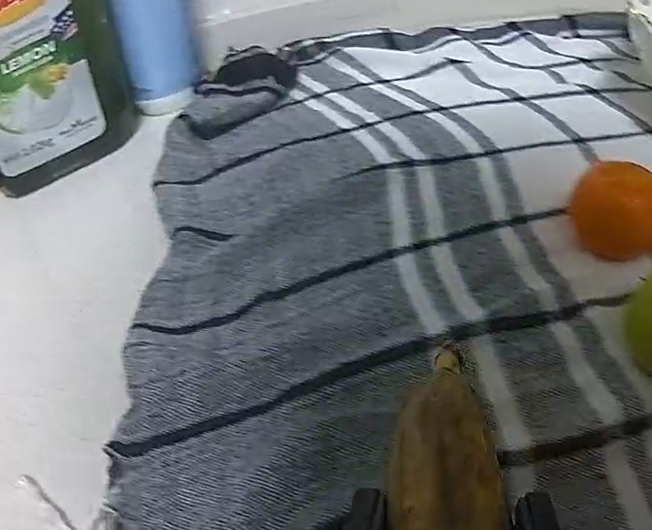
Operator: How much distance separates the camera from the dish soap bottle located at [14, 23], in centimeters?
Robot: 29.6
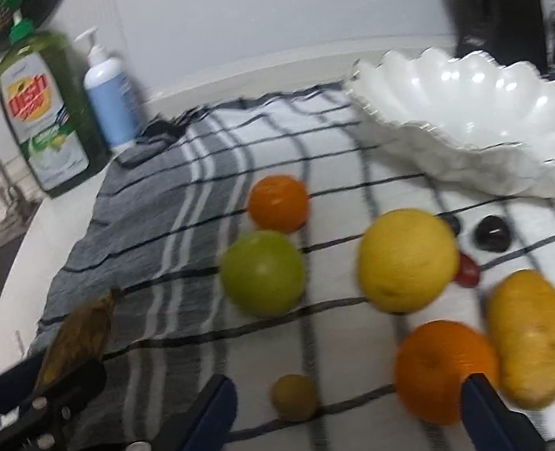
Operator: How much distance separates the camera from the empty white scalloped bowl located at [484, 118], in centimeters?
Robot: 34.8
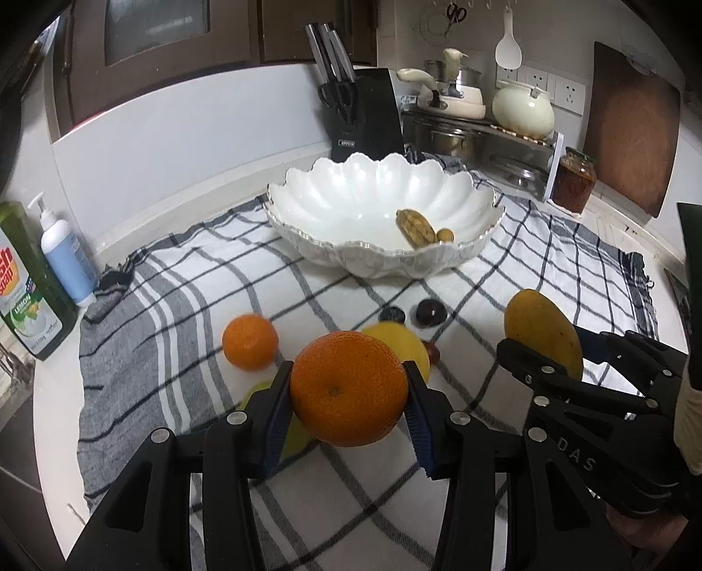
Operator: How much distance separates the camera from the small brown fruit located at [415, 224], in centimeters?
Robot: 29.7
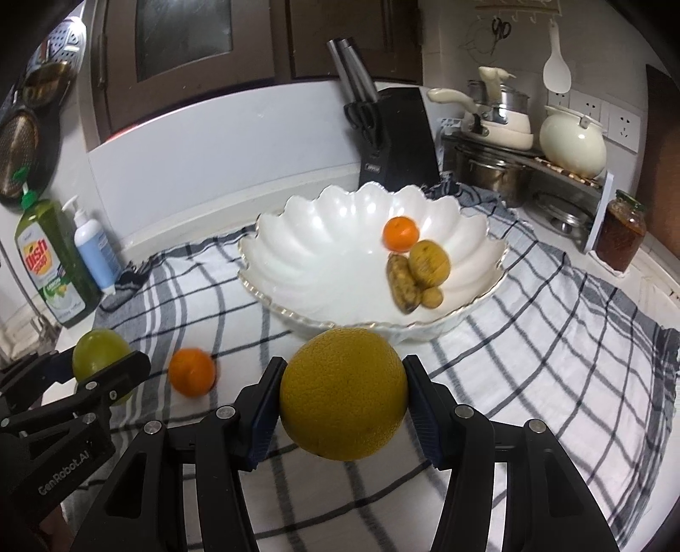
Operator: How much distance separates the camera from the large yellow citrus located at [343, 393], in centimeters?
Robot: 8.4
